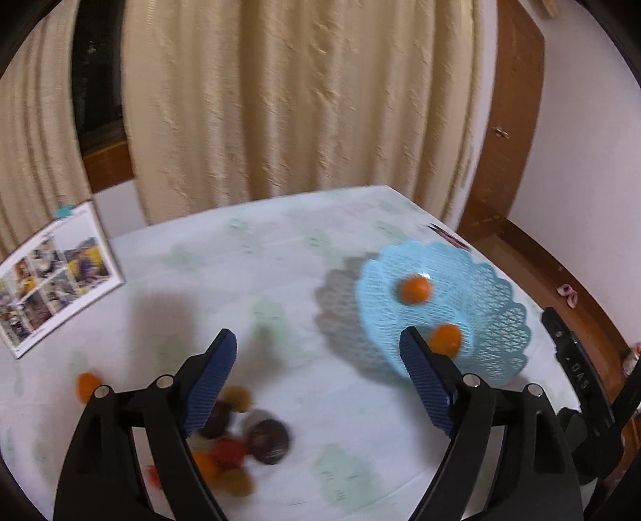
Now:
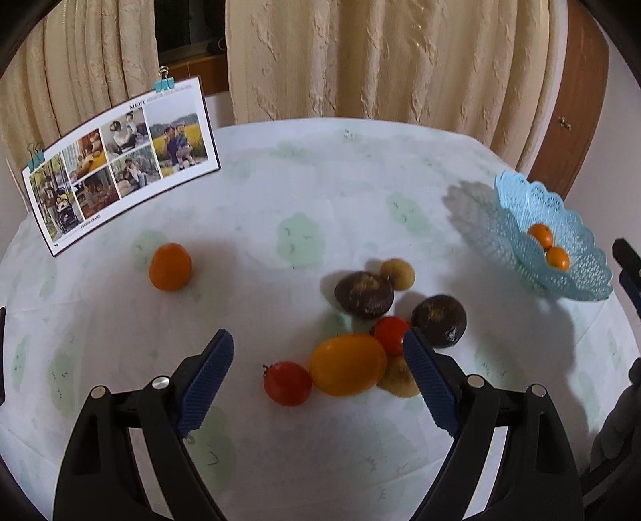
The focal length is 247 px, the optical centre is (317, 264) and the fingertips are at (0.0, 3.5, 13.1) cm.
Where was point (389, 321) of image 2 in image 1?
[225, 441]
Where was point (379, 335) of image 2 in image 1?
[217, 452]
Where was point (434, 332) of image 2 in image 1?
[258, 453]
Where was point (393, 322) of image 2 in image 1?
[228, 441]
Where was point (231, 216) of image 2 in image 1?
[127, 338]
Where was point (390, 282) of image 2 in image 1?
[229, 408]
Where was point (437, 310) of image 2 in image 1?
[261, 435]
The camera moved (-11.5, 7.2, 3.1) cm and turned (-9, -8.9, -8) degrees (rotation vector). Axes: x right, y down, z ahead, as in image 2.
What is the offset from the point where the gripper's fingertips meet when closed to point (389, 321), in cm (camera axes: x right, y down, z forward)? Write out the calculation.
Match in image 1: (225, 441)
Lens distortion: too large to triangulate
Depth by eye ≈ 14.7 cm
Right of the camera ≈ 4.5 cm
Down from the camera ≈ 3.6 cm
From the fingertips = (right, down, depth) − fingertips = (4.5, 3.6, 14.7) − (0.0, 3.5, 13.1) = (4.5, 0.1, 1.6) cm
Would the fingertips close on that exact spot? no
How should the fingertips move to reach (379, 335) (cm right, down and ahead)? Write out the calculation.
Match in image 1: (217, 452)
Lens distortion: too large to triangulate
Depth by eye ≈ 14.3 cm
Right of the camera ≈ 3.7 cm
Down from the camera ≈ 4.3 cm
From the fingertips = (right, down, depth) − fingertips = (3.7, 4.3, 14.3) − (0.0, 3.5, 13.1) = (3.7, 0.8, 1.2) cm
Would the fingertips close on that exact spot? maybe
